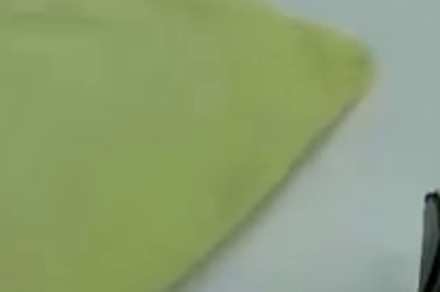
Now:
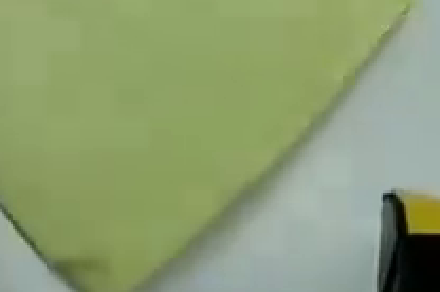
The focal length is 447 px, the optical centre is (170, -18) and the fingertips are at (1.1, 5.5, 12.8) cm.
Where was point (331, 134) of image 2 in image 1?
[271, 218]
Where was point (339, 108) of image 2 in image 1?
[283, 192]
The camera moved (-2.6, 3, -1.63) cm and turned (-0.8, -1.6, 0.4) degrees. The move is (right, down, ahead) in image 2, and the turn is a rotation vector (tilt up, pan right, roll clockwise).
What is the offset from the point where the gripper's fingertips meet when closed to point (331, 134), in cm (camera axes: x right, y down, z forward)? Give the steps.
Match in image 1: (271, 218)
Lens distortion: too large to triangulate
Depth by eye: about 15.3 cm
Right of the camera: about 6.0 cm
Down from the camera: about 5.7 cm
Offset = (right, down, depth) - fingertips = (6.0, 5.7, 15.3) - (1.1, 5.5, 12.8) = (4.9, 0.2, 2.5) cm
If I closed now, would that point be between the fingertips? no
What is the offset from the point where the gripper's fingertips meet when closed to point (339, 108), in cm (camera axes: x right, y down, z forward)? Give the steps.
Match in image 1: (283, 192)
Lens distortion: too large to triangulate
Depth by eye: about 16.2 cm
Right of the camera: about 6.6 cm
Down from the camera: about 5.0 cm
Offset = (right, down, depth) - fingertips = (6.6, 5.0, 16.2) - (1.1, 5.5, 12.8) = (5.5, -0.5, 3.4) cm
If I closed now, would that point be between the fingertips? no
